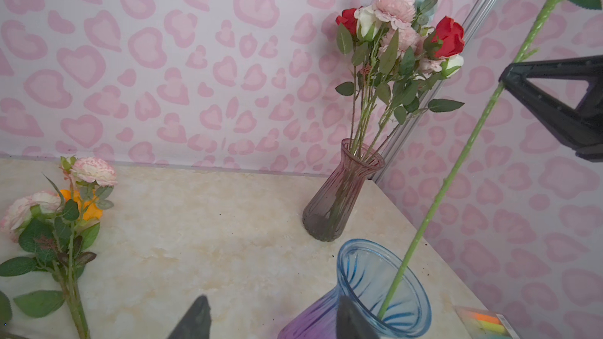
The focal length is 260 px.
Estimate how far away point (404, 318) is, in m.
0.263
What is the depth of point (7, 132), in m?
0.498
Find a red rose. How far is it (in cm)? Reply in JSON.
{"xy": [447, 33], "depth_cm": 43.0}
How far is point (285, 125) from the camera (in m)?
0.720
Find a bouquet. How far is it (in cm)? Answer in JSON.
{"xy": [407, 55], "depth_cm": 45.7}
